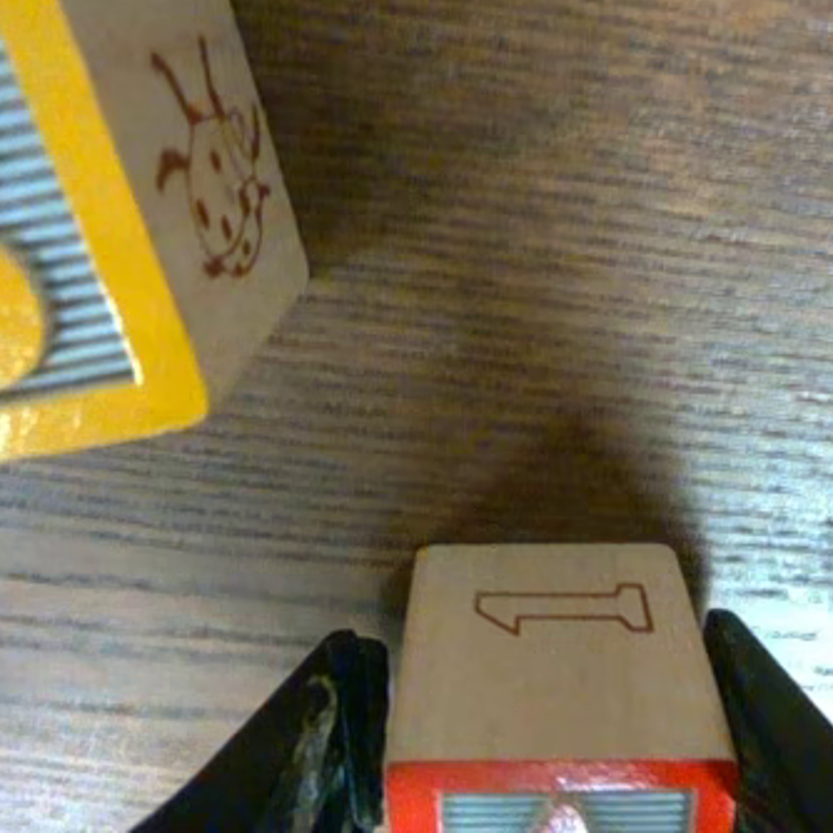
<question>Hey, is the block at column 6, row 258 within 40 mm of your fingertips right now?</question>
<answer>No.</answer>
